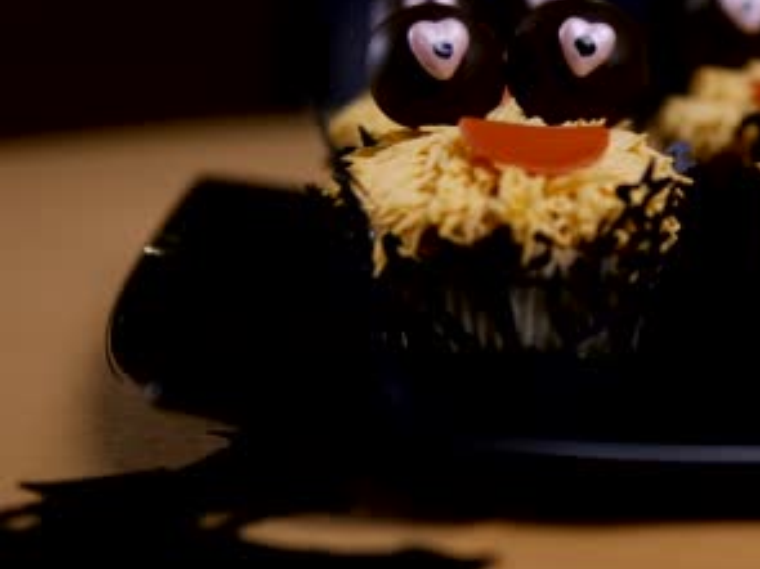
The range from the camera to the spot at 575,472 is 46.0 cm.
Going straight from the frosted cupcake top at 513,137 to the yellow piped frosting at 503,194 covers 1.7 cm.
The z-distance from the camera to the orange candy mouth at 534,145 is 51.3 cm.
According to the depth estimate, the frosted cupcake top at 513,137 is 51.4 cm from the camera.
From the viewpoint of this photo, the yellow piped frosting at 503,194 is 50.2 cm away.
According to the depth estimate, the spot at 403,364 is 51.7 cm from the camera.
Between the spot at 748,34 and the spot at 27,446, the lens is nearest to the spot at 27,446.
